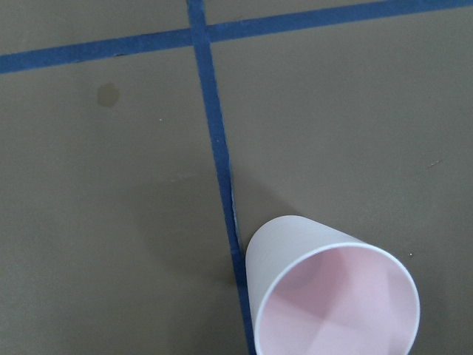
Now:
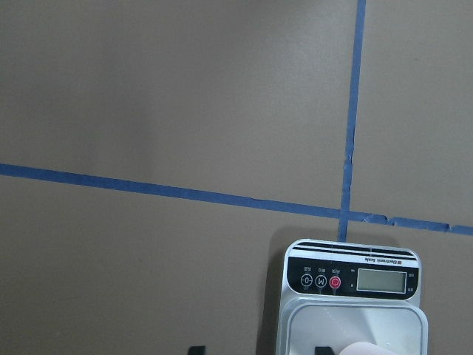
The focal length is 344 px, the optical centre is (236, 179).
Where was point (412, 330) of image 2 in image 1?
out of view
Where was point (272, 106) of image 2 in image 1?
out of view
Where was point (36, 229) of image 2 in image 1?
[377, 90]
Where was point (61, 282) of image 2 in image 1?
[421, 148]
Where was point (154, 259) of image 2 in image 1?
out of view
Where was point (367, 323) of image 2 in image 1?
out of view
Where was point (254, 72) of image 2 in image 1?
out of view
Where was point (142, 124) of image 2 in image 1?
out of view
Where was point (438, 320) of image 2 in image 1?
out of view
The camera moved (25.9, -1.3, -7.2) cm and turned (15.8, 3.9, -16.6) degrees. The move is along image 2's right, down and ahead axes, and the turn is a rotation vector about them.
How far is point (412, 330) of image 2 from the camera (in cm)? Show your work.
In image 1: out of view, so can't triangulate
Depth by eye ≈ 33.1 cm
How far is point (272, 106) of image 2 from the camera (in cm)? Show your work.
In image 1: out of view, so can't triangulate
Depth by eye ≈ 35.6 cm
